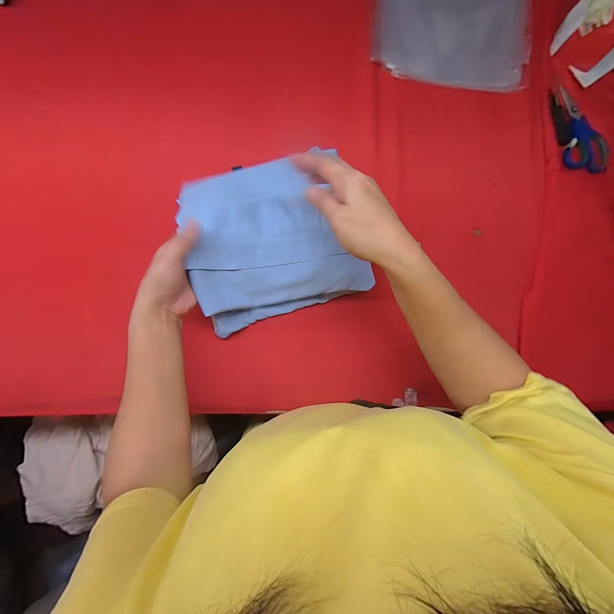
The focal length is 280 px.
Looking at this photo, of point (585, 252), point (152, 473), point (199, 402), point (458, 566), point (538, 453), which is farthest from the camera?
point (585, 252)

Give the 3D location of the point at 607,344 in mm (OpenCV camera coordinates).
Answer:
(486, 60, 450)

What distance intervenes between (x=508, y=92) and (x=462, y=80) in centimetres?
8.2

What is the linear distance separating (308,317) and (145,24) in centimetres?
57.0

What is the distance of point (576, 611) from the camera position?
10.8 cm

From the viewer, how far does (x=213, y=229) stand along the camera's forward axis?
350 mm

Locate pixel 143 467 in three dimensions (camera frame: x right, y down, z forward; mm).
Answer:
(-166, 163, 283)

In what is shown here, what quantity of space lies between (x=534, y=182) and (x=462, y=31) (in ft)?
0.90

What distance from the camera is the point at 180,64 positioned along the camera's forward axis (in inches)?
20.32

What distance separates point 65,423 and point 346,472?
25.31 inches

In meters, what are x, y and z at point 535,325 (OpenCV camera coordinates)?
(0.370, 0.030, 0.451)

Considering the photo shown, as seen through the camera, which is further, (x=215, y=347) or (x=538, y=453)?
(x=215, y=347)

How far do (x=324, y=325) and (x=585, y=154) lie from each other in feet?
1.70

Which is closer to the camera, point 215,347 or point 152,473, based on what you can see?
point 152,473

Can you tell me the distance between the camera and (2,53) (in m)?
0.46

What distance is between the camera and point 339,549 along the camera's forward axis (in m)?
0.15

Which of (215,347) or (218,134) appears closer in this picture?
(215,347)

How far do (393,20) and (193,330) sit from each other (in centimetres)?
58.0

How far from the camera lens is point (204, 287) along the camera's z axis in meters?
0.35

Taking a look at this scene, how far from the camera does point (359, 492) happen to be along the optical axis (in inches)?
7.23

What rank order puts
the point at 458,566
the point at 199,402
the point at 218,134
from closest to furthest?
the point at 458,566 < the point at 199,402 < the point at 218,134

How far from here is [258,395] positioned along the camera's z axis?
442 millimetres

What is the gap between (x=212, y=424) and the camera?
2.090 ft
